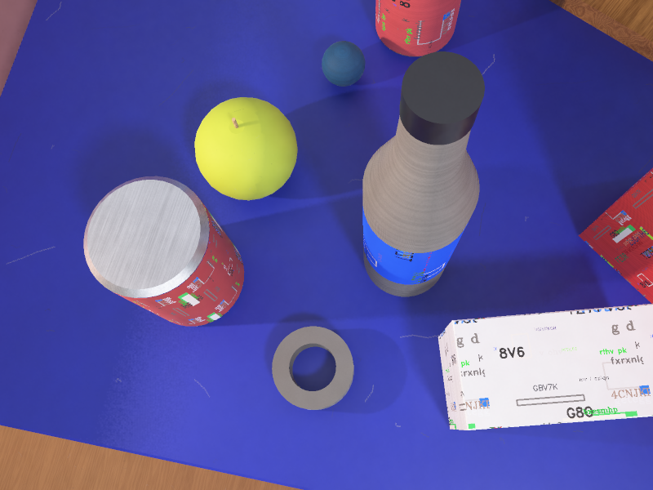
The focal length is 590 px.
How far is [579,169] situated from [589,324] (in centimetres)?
15.3

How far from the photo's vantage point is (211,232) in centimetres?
34.2

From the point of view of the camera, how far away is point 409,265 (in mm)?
342

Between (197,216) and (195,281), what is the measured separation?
38mm

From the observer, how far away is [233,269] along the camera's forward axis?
398mm

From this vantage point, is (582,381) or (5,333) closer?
(582,381)

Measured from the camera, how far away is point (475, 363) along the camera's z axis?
1.111 ft

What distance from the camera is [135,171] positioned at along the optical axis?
0.470 m

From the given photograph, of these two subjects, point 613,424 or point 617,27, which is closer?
point 613,424

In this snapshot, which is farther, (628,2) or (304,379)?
(628,2)

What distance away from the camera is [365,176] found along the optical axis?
0.995 feet

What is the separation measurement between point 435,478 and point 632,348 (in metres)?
0.150

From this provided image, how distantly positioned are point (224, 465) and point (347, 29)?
0.356m

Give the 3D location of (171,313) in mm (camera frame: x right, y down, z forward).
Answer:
(-99, 43, 375)

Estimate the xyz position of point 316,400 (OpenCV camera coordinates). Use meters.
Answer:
(-0.007, 0.104, 0.391)

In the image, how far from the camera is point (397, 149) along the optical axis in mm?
254

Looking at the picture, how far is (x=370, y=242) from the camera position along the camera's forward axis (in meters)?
0.347
